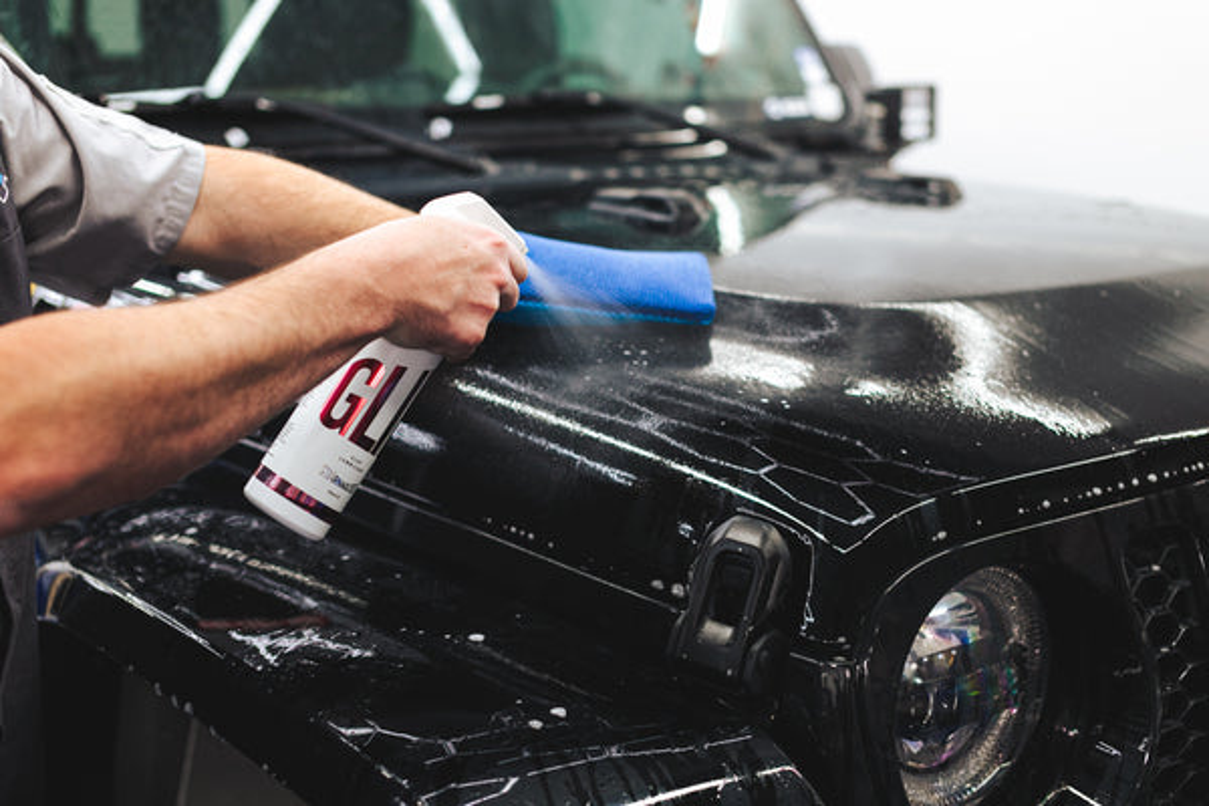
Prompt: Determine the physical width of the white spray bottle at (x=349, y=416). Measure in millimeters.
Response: My estimate is 59 mm.

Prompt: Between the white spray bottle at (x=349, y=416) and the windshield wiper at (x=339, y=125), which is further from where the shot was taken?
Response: Looks like the windshield wiper.

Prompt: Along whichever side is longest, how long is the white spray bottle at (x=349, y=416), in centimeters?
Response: around 25.3 cm

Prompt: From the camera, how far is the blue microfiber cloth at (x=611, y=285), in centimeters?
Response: It's about 144.5 cm away.

